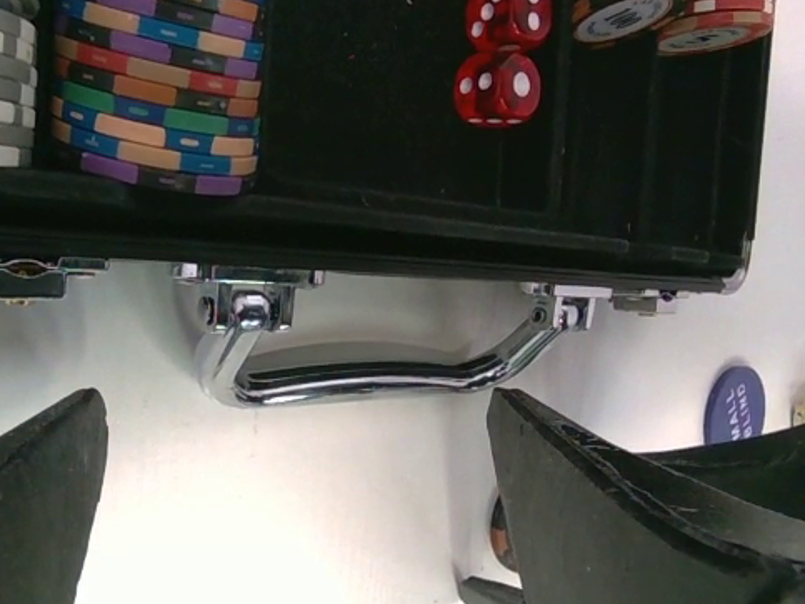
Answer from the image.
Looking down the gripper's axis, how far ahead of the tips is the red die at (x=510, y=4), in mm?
109 millimeters.
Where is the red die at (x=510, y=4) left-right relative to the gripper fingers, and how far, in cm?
5.8 centimeters right.
